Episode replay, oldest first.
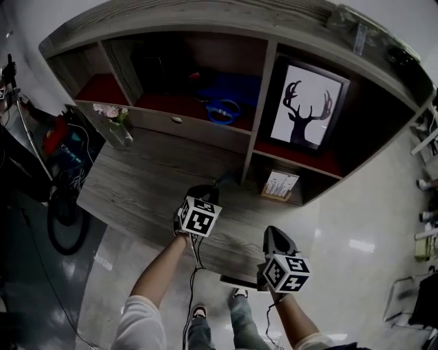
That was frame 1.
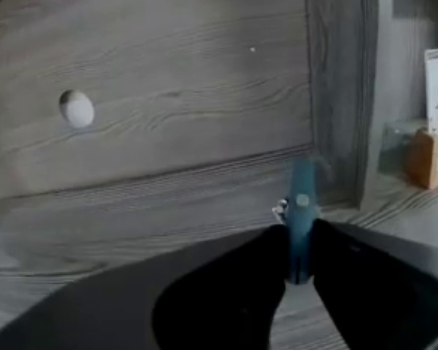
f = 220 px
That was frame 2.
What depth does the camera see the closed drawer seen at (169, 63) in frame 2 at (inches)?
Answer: 9.3 inches
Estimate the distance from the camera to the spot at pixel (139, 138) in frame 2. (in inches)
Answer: 11.6 inches
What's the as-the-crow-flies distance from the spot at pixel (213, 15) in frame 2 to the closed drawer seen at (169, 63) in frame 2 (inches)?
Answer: 2.8 inches
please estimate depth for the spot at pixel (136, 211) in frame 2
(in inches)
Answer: 11.0 inches
